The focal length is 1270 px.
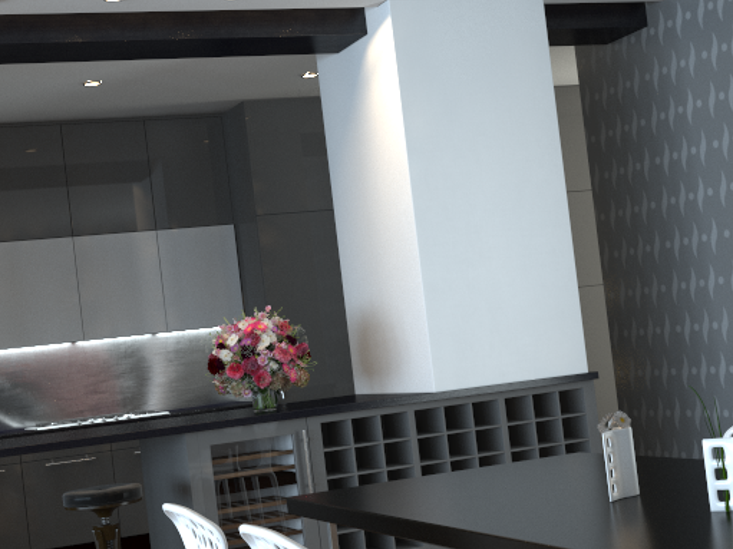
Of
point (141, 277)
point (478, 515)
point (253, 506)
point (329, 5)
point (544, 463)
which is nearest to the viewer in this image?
point (478, 515)

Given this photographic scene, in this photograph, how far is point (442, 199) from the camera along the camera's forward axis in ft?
22.2

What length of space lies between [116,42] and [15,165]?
2.38 metres

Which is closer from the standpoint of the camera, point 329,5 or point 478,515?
point 478,515

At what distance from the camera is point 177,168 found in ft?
29.4

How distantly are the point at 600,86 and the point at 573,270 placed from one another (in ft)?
5.49

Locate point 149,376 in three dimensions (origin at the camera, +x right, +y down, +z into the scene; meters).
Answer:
(-1.57, 0.74, 9.10)

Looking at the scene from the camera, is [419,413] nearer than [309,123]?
Yes

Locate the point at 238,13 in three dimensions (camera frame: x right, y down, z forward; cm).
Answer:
(-67, -137, 669)

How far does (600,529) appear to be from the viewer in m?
3.07

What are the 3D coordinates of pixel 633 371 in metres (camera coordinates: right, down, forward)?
(1.65, 0.61, 8.16)

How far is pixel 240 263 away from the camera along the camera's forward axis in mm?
9111

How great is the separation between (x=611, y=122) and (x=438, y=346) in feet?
7.48

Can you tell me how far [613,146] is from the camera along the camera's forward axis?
816 centimetres

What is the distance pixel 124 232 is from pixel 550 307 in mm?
3244

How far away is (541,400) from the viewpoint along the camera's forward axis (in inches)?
281

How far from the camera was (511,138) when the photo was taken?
6.98 meters

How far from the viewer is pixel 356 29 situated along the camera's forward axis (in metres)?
6.97

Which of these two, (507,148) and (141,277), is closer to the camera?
(507,148)

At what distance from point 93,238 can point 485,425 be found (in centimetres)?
324

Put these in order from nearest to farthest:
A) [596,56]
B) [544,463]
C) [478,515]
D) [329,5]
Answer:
[478,515]
[544,463]
[329,5]
[596,56]

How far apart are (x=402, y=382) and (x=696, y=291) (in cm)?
186

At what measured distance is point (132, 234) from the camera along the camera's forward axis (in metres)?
8.78
